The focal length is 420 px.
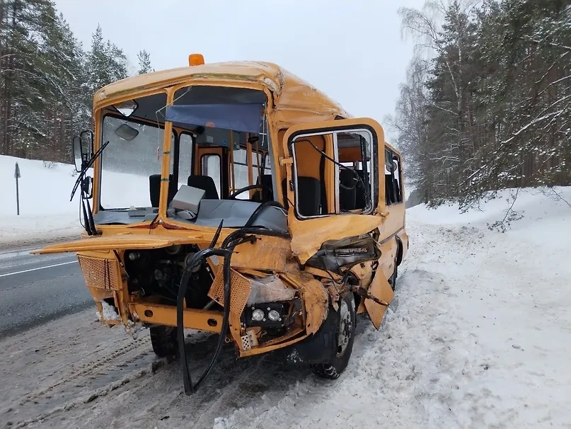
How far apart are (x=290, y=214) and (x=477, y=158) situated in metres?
9.28

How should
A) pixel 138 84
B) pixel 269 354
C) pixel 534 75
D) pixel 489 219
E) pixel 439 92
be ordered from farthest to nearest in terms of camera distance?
pixel 439 92
pixel 489 219
pixel 534 75
pixel 269 354
pixel 138 84

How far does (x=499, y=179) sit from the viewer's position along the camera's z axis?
10.5m

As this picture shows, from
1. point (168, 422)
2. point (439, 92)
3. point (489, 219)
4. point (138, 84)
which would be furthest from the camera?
point (439, 92)

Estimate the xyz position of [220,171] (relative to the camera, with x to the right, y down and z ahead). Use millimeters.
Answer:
(-828, -545, 5328)

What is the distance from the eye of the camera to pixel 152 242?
9.64 ft

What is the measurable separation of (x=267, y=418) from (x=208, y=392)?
0.79 m

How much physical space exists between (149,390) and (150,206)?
1.76 metres

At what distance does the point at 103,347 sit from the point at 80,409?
64.1 inches

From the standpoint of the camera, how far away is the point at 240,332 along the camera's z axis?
3.23 metres

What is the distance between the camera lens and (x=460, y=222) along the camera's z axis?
1705 centimetres

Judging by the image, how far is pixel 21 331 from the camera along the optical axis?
558 cm

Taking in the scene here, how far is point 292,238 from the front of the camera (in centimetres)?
350

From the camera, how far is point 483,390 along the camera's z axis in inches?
126

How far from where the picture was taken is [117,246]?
2936 millimetres

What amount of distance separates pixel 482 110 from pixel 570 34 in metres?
5.06

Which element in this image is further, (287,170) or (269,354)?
(269,354)

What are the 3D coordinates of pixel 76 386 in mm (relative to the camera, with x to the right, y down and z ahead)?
(-1990, 1636, 3992)

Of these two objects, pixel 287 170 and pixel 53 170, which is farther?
pixel 53 170

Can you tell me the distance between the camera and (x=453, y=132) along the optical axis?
26.0m

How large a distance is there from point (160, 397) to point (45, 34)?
28597mm

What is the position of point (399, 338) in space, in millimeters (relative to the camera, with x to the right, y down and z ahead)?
(1248, 1360, 4586)
